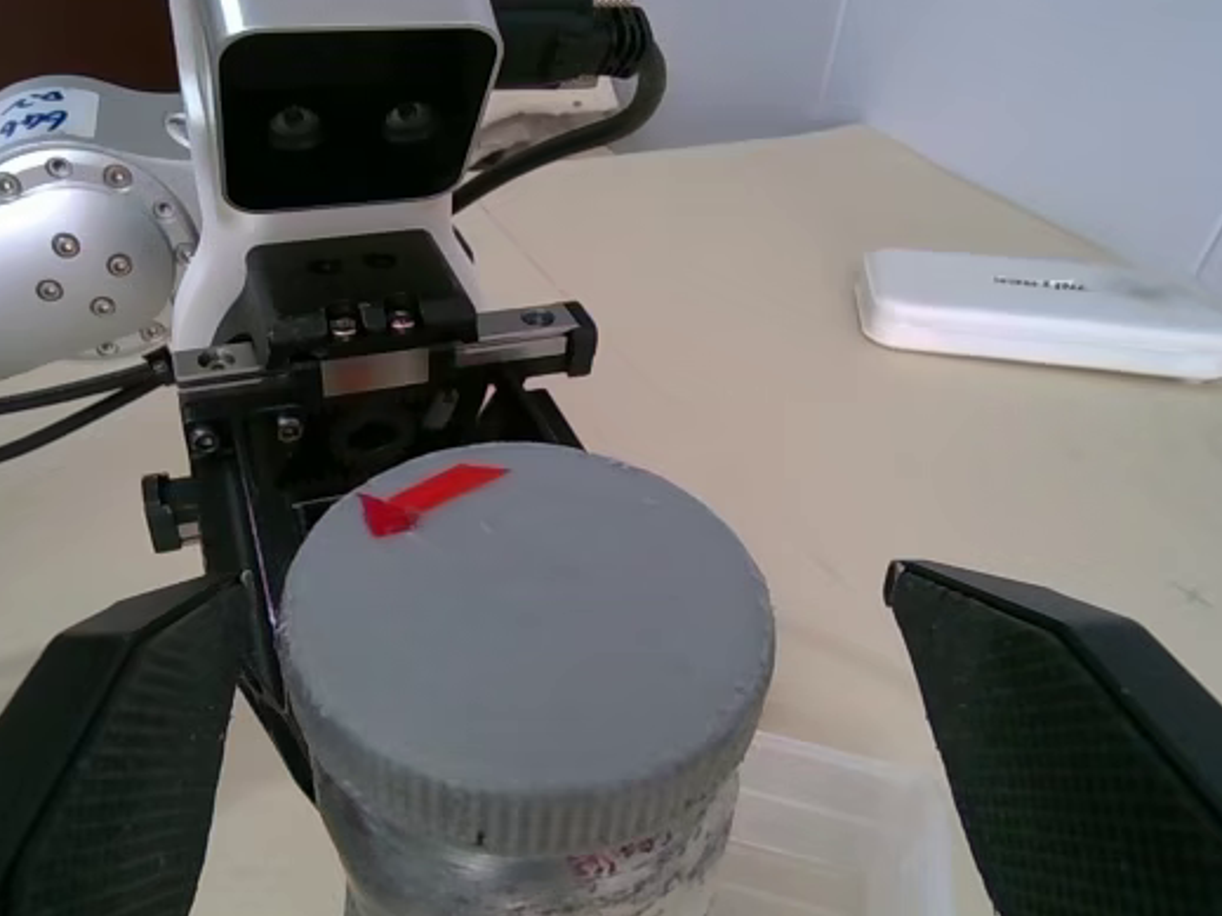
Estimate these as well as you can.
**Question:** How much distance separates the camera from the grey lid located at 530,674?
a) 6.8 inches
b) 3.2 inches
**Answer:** b) 3.2 inches

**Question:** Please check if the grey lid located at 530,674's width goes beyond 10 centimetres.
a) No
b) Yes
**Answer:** a) No

